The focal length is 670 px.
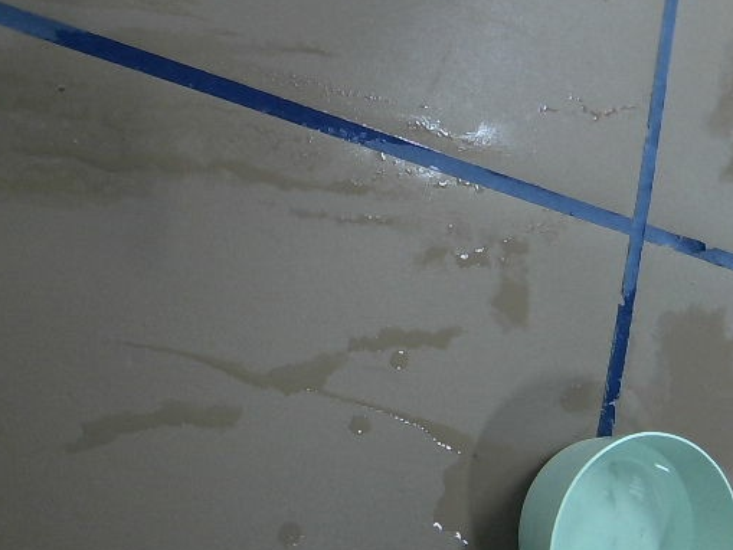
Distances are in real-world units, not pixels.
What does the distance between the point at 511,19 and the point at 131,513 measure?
31.8 cm

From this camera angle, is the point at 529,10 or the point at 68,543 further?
the point at 529,10

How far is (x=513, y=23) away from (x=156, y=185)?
21.6cm

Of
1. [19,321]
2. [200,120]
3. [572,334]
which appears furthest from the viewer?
[572,334]

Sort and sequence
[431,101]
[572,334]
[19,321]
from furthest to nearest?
[572,334]
[431,101]
[19,321]

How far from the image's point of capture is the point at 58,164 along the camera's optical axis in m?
0.289

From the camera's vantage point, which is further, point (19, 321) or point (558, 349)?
point (558, 349)

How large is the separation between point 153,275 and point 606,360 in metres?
0.252

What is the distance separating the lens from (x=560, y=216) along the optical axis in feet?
1.241

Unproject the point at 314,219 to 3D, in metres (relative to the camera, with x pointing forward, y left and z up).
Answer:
(0.328, 0.025, 0.027)

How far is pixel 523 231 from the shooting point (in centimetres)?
36.9

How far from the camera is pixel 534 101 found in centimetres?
37.6

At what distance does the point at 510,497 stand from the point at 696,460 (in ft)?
0.325

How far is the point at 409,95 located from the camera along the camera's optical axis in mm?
349

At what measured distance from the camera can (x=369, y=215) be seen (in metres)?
0.338

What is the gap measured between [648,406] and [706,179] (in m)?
0.145

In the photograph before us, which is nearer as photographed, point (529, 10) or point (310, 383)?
point (310, 383)

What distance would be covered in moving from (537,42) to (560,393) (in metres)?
0.197

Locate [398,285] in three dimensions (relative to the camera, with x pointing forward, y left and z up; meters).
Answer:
(0.342, -0.016, -0.005)

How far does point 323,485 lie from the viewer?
0.324 m

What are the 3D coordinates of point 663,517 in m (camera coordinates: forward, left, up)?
(0.380, -0.166, -0.136)

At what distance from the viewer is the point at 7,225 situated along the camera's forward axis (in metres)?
0.281

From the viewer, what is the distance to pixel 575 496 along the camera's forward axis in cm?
36.6
